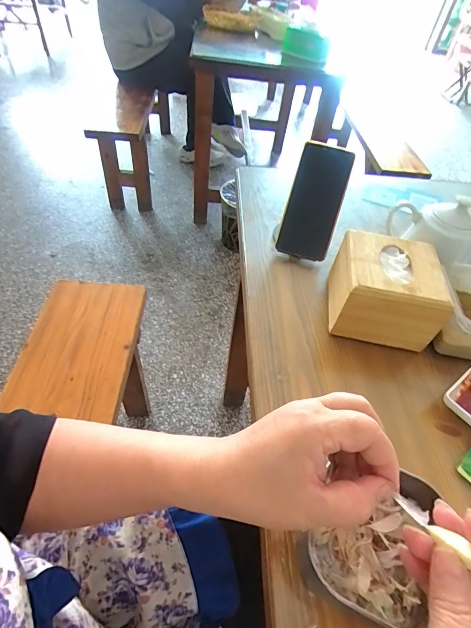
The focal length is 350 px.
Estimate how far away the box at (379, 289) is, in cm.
44.4
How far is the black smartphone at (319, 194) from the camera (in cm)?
51.3
